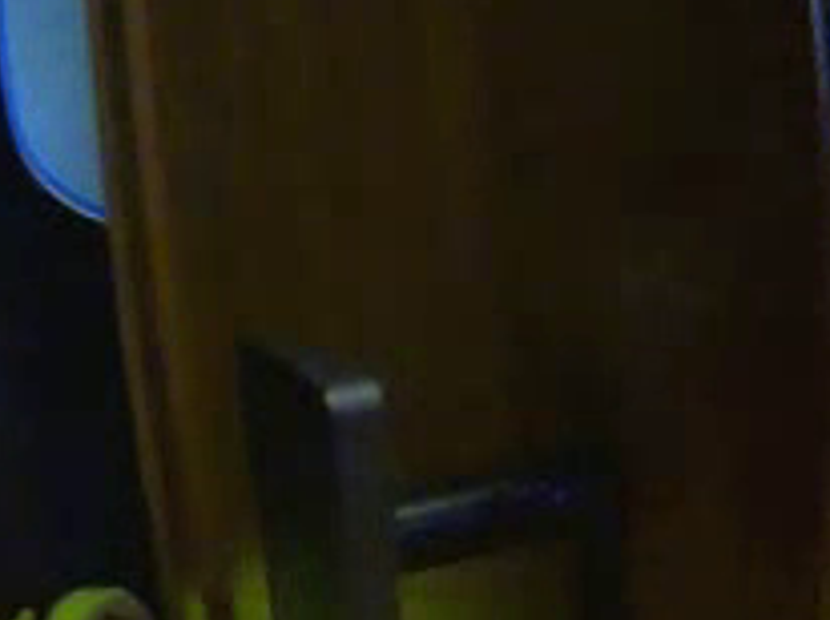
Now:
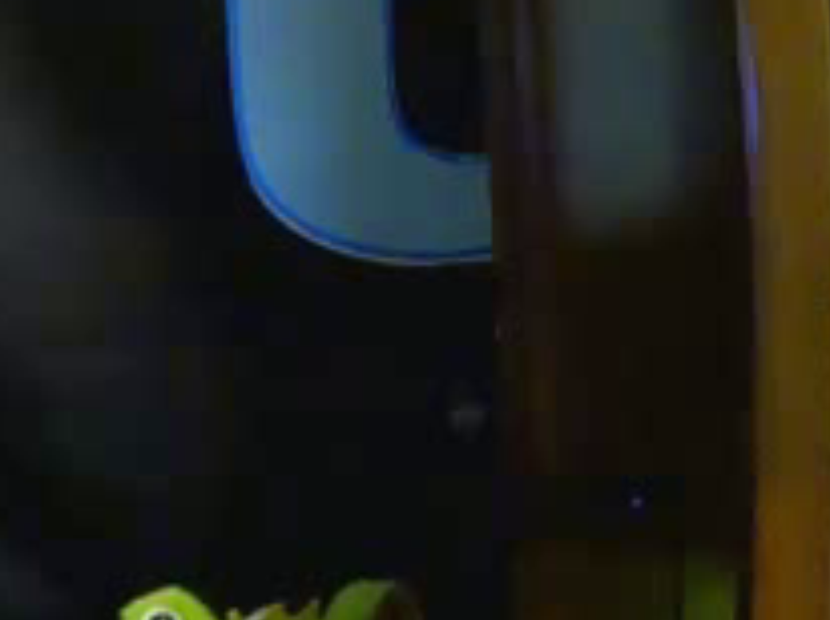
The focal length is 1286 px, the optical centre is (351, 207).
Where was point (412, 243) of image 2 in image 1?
hidden
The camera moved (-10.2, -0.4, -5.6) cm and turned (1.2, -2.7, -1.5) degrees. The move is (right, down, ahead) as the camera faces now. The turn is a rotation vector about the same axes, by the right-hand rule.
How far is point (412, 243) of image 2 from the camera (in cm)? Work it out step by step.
Match in image 1: hidden, so can't triangulate
Depth by eye ≈ 84.3 cm
